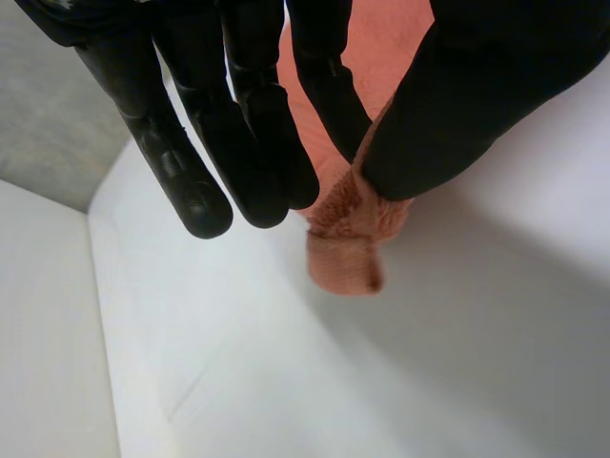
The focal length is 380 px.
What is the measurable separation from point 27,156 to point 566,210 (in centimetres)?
74.2

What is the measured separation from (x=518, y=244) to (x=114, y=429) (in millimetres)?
364

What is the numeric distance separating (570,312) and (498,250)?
3.7cm

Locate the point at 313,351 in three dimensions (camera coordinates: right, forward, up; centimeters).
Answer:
(0.4, 21.5, -6.9)

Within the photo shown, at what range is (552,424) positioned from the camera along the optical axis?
136 millimetres

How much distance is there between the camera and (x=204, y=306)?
0.999 ft

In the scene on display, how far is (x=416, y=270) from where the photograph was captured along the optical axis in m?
0.192

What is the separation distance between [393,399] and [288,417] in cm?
6.7

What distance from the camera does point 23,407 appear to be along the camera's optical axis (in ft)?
1.014

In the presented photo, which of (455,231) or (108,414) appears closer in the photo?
(455,231)

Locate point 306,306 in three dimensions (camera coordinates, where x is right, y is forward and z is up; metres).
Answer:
(0.000, 0.230, -0.046)

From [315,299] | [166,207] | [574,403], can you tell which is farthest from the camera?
[166,207]

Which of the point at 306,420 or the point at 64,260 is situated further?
the point at 64,260

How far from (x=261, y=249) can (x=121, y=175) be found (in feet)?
1.466

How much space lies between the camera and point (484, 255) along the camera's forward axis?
0.172 metres

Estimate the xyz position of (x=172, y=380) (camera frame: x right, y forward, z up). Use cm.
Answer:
(-10.6, 29.8, -11.9)

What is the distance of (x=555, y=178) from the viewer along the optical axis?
0.537ft

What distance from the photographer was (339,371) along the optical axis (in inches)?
7.84

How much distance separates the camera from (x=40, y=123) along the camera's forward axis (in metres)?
0.602

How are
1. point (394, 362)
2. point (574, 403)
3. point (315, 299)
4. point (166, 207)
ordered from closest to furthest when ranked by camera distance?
1. point (574, 403)
2. point (394, 362)
3. point (315, 299)
4. point (166, 207)

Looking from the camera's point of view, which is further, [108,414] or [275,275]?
[108,414]

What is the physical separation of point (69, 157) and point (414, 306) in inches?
26.55

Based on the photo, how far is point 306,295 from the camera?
0.234 metres
